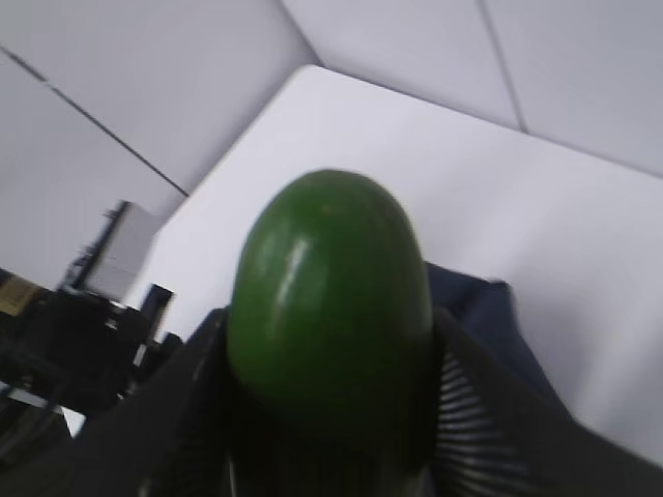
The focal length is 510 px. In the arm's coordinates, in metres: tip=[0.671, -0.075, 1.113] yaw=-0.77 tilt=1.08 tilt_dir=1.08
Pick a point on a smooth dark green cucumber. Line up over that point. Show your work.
Smooth dark green cucumber: at (329, 301)
Where the gripper would land: (328, 336)
Error right in the image ≈ 0.016 m
Error up in the image ≈ -0.008 m (as if seen from straight overhead; perspective puts the point's pixel above the landing spot)
Image right, in the arm's axes = (cos(yaw), sin(yaw)) = (cos(-0.77), sin(-0.77)) = (0.718, -0.696)
Image up, in the arm's axes = (-sin(yaw), cos(yaw)) = (0.696, 0.718)
Move = error right × image right + error up × image up = 0.016 × (0.718, -0.696) + (-0.008) × (0.696, 0.718) = (0.006, -0.017) m
New position = tip + move = (0.671, -0.075) + (0.006, -0.017) = (0.677, -0.092) m
Length of the move = √(0.006² + (-0.017)²) = 0.018 m
Lined up to begin with (within 0.02 m)? 0.018 < 0.02, so yes
